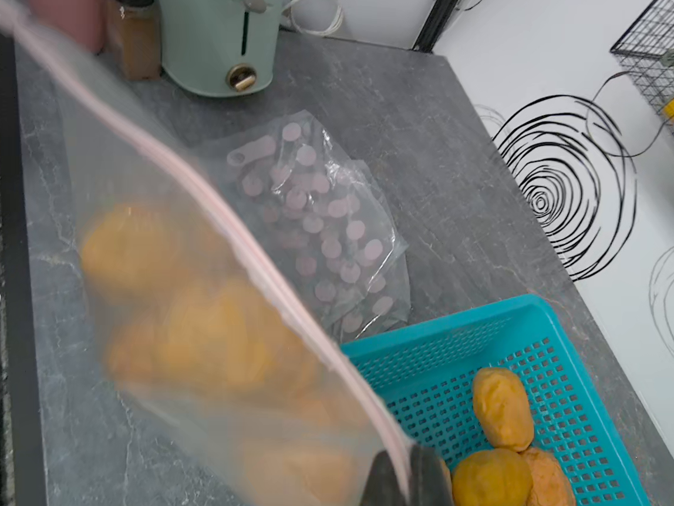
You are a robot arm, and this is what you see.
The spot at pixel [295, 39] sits sixty-eight centimetres from the camera.
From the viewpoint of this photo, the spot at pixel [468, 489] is thirty-six centimetres away.
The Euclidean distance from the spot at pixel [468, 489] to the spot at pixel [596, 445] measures sixteen centimetres.
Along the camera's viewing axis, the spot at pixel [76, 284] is forty-one centimetres out.
